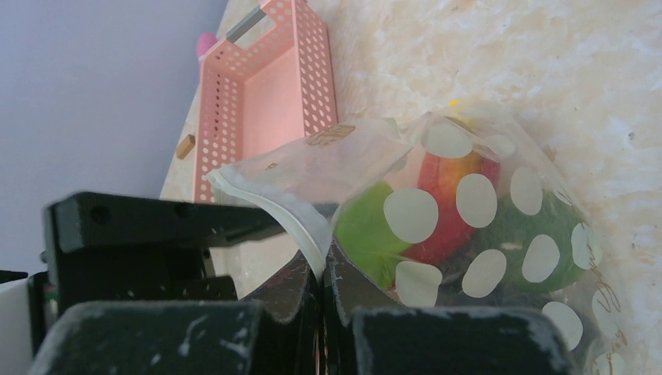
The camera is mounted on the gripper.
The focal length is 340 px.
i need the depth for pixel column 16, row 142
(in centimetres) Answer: It's about 58 cm away.
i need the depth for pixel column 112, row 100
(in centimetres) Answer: It's about 66 cm away.
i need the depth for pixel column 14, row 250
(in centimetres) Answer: It's about 60 cm away.
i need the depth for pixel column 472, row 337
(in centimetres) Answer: It's about 3 cm away.
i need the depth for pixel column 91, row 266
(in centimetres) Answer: It's about 13 cm away.
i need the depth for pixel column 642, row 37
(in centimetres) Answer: It's about 26 cm away.
